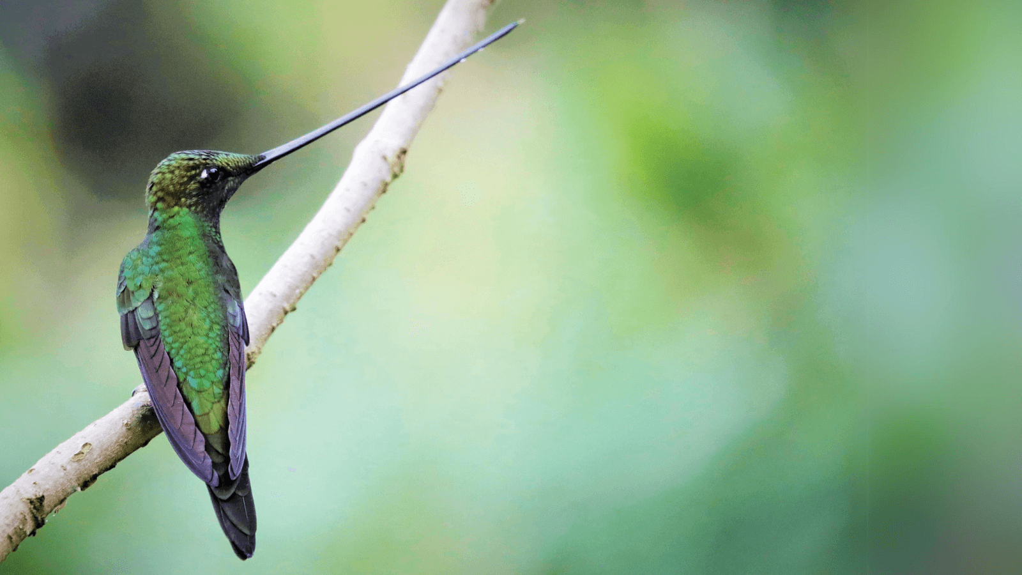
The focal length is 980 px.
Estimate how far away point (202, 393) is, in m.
0.306
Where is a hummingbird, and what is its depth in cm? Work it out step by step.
Location: (207, 311)
Edge pixels: (235, 156), (235, 552)
Size in pixels = 552 − 156 = 396 px
Physical size ≈ 13.0 cm
Distance from the camera = focal length × physical size ÷ size in pixels = 980 × 13.0 ÷ 396 = 32.2 cm
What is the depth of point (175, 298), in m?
0.324
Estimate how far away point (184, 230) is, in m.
0.337
